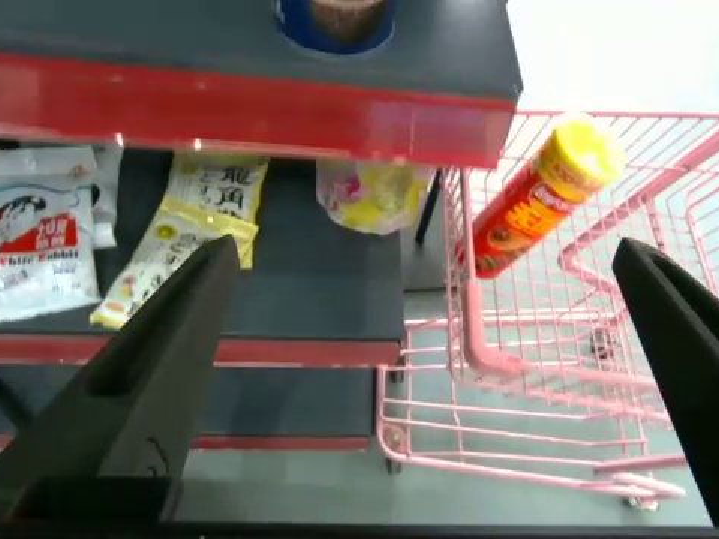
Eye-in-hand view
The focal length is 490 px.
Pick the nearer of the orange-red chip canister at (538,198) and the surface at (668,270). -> surface at (668,270)
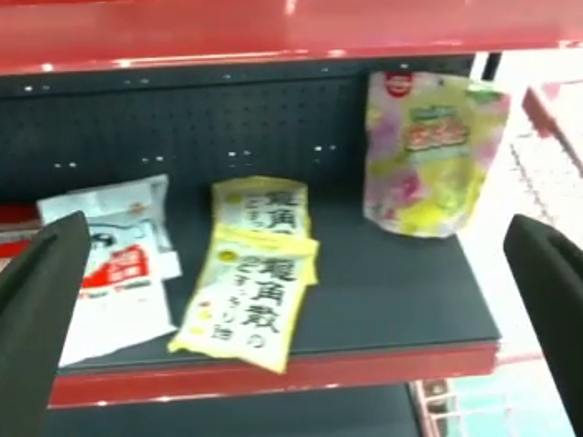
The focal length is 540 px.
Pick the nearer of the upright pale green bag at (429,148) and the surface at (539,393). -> upright pale green bag at (429,148)
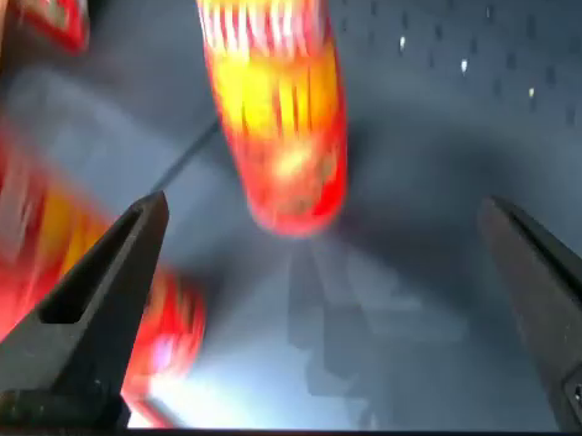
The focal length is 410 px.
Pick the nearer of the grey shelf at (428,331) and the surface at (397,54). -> grey shelf at (428,331)
